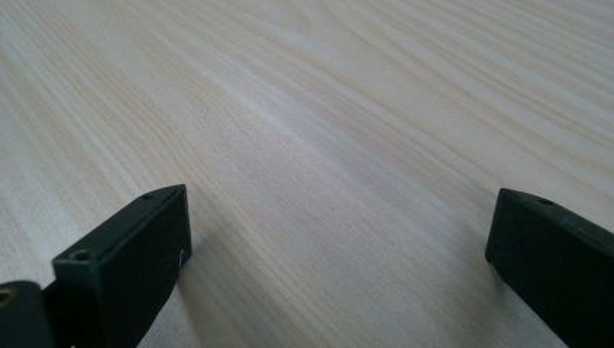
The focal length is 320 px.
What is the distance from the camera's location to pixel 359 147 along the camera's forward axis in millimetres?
116

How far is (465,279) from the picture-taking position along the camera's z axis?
9.4 centimetres

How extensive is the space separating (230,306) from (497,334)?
0.248 ft

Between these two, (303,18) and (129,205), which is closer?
(129,205)

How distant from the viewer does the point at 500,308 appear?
0.297 feet

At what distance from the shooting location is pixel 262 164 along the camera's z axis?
0.112 m

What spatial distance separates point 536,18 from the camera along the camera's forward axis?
0.485ft

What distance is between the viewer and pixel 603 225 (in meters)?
0.101

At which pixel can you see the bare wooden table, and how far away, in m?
(326, 109), 0.123 m

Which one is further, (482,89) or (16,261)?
(482,89)

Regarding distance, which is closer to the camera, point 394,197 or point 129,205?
point 129,205

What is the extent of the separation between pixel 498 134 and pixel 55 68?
0.184 m

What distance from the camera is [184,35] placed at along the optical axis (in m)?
0.144

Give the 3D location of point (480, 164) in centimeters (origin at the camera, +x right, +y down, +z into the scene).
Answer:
(6.2, -0.3, 11.2)

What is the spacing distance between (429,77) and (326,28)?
0.170ft

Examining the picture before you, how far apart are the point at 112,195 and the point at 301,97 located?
0.253ft

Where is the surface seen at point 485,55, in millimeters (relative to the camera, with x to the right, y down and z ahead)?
(78, -52, 137)

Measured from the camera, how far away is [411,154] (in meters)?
0.114
